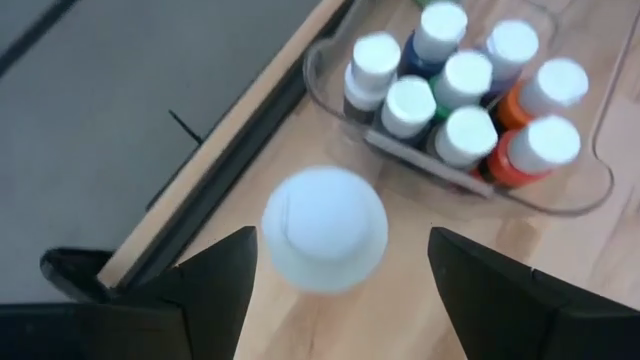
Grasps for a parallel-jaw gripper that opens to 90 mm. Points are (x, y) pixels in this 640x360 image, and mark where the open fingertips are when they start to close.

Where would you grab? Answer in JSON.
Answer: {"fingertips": [[243, 238], [412, 234]]}

